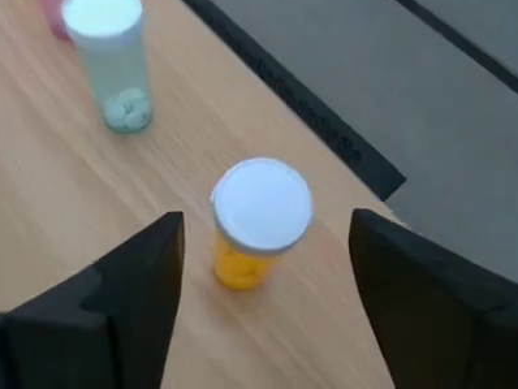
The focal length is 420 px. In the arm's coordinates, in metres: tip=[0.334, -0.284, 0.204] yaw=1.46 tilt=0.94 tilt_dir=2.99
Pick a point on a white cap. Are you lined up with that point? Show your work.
White cap: pixel (263, 204)
Spot straight below the gripper: (271, 228)
Offset right in the image ~ -0.002 m
Offset up in the image ~ 0.006 m
Image right, in the arm's axes = (cos(yaw), sin(yaw)) = (cos(1.46), sin(1.46)) = (0.111, 0.994)
Image up, in the arm's axes = (-sin(yaw), cos(yaw)) = (-0.994, 0.111)
Move = offset right * image right + offset up * image up = -0.002 * (0.111, 0.994) + 0.006 * (-0.994, 0.111) = (-0.006, -0.001) m
Target = tip + move = (0.334, -0.284) + (-0.006, -0.001) = (0.328, -0.285) m
Length of the move = sqrt((-0.006)**2 + (-0.001)**2) = 0.006 m
Lined up (within 0.02 m)? 0.006 < 0.02, so yes
